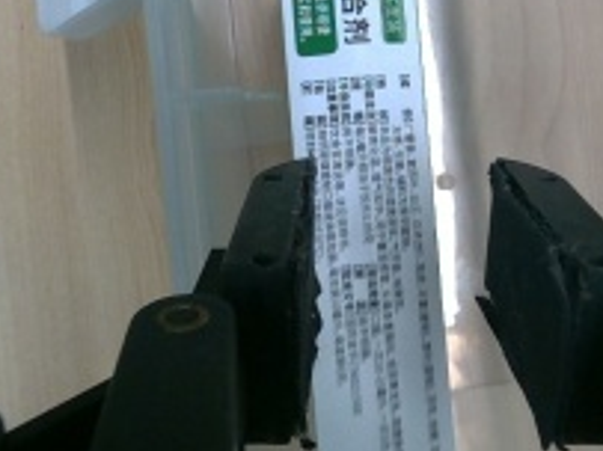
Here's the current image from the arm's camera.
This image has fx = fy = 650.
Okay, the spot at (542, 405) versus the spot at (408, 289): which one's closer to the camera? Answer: the spot at (542, 405)
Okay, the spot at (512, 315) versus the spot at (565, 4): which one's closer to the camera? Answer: the spot at (512, 315)
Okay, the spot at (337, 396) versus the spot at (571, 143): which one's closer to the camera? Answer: the spot at (337, 396)
